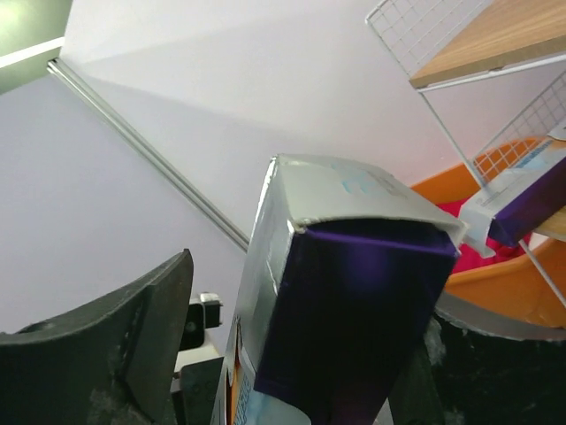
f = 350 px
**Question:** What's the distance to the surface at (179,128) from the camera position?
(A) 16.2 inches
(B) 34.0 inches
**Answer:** B

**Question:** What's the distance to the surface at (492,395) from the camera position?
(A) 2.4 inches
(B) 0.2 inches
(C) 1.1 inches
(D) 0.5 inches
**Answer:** A

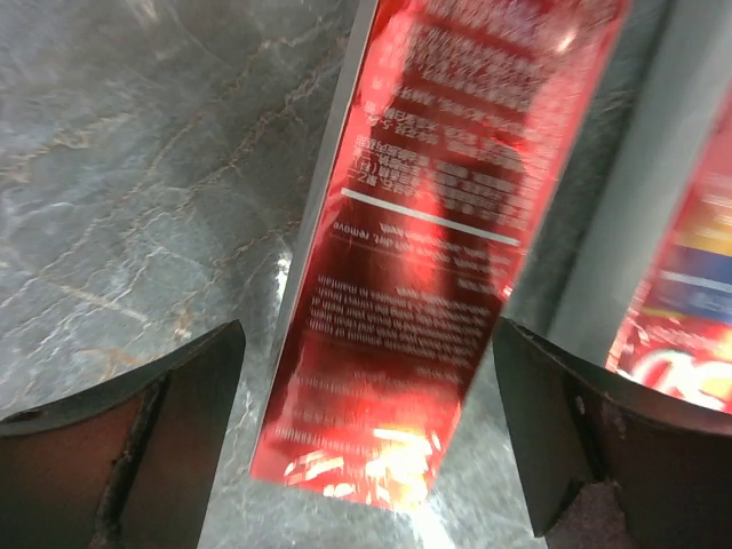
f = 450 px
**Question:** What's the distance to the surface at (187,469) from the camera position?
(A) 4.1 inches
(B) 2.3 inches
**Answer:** A

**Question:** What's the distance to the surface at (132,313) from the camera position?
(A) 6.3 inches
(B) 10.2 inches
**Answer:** A

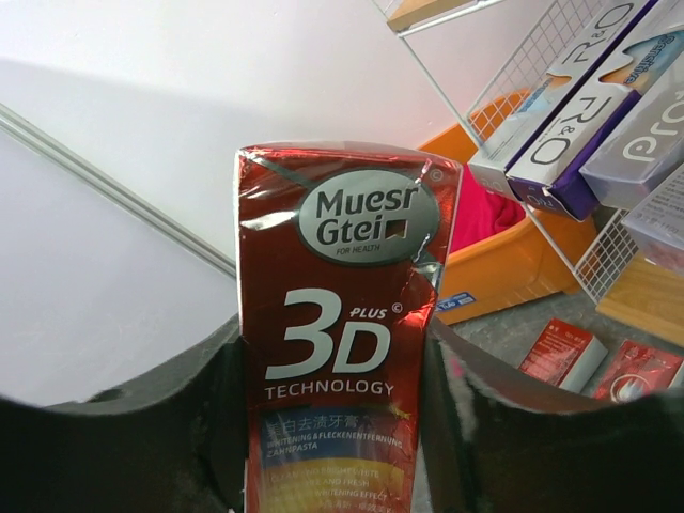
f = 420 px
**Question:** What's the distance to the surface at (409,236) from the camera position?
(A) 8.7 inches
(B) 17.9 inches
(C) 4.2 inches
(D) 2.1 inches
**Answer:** C

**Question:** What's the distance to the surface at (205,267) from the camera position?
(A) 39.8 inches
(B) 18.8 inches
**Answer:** A

